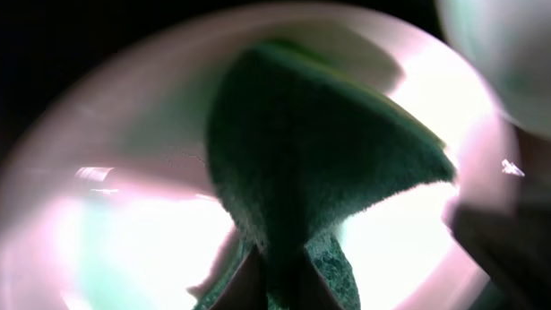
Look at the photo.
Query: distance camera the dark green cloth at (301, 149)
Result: 10.9 centimetres or so.
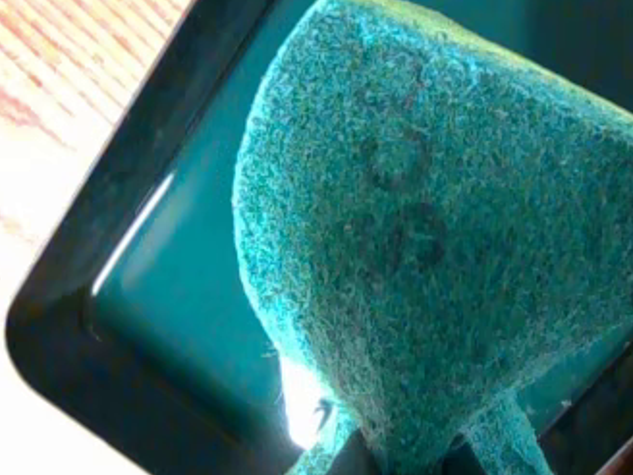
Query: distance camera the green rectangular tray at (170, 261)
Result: 25.2 centimetres or so.
